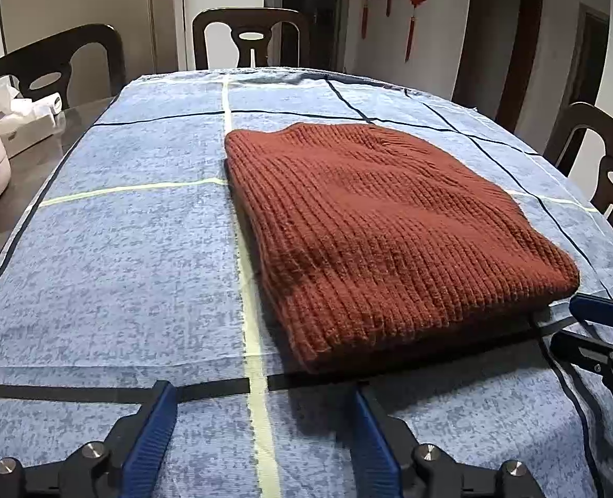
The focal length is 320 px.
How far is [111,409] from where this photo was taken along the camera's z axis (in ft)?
0.313

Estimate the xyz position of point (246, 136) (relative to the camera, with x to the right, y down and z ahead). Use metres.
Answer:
(-0.043, -0.089, 0.238)

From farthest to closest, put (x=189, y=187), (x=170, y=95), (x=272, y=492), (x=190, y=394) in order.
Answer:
(x=170, y=95)
(x=189, y=187)
(x=190, y=394)
(x=272, y=492)

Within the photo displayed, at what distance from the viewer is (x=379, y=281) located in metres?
0.121

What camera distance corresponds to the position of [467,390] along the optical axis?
12.5 centimetres

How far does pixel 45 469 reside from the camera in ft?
0.157

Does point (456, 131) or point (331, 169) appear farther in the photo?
point (456, 131)

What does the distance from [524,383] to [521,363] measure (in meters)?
0.013

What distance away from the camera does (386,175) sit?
0.606 ft

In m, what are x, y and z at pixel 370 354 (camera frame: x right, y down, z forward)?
(0.024, 0.038, 0.112)

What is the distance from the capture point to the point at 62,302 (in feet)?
0.417

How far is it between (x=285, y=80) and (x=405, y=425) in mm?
519

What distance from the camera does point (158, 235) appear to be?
17.2 cm

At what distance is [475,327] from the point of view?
13.8 centimetres

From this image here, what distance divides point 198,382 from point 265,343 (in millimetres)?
33

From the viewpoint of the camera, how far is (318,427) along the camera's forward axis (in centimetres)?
10.7

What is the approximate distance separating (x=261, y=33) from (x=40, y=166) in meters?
0.978

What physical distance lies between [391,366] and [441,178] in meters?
0.126

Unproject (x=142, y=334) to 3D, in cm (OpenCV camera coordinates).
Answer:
(-7.1, 3.6, 12.4)

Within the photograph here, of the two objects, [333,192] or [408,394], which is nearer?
[408,394]

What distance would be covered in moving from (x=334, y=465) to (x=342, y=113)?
38.8 cm

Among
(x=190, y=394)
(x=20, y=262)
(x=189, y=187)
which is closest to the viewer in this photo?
(x=190, y=394)

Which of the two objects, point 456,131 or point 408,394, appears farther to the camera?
point 456,131
